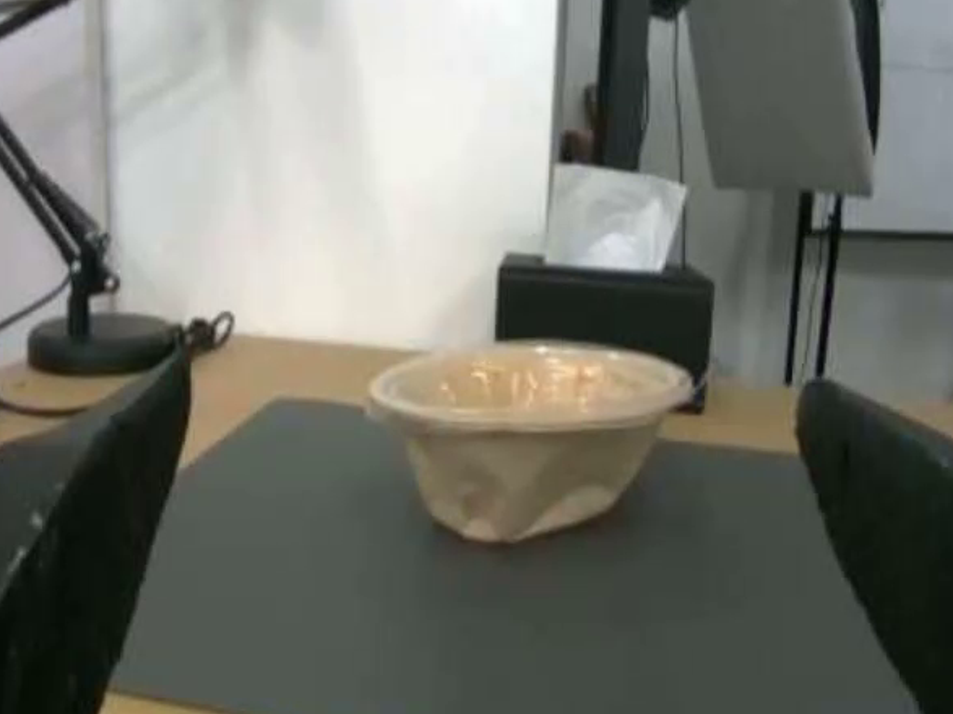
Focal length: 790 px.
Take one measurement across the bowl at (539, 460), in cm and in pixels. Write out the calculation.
Actual span ≈ 12.2 cm
Edge pixels: (521, 343), (551, 530)
Span in pixels = √((551 - 521)² + (530 - 343)²) = 189 px
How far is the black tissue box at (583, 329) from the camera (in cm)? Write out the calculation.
Actual span ≈ 19.5 cm
Edge pixels: (496, 322), (709, 341)
Span in pixels = √((709 - 496)² + (341 - 322)²) = 214 px
Depth = focal length · actual span / span in pixels = 790 · 19.5 / 214 = 72.0 cm
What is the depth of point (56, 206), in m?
0.777
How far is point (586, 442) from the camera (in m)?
0.440
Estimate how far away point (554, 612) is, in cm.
40.7
